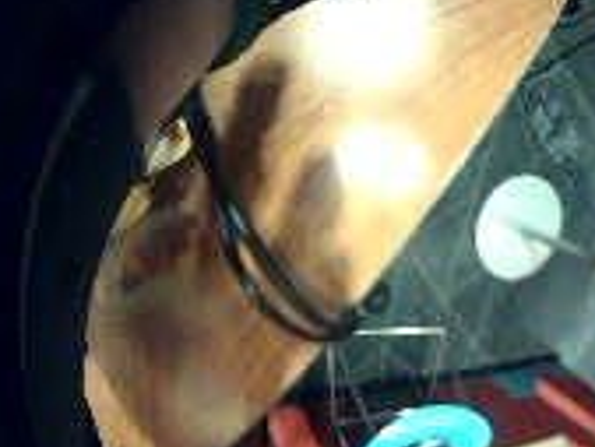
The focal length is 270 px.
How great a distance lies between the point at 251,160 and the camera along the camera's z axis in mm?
112

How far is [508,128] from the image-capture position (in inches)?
39.93

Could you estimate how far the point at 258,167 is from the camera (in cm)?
11.2

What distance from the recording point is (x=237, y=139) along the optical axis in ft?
0.367

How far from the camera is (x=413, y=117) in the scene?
0.100 metres

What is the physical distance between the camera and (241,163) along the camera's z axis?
113 mm

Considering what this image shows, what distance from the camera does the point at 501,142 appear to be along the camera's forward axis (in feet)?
3.391
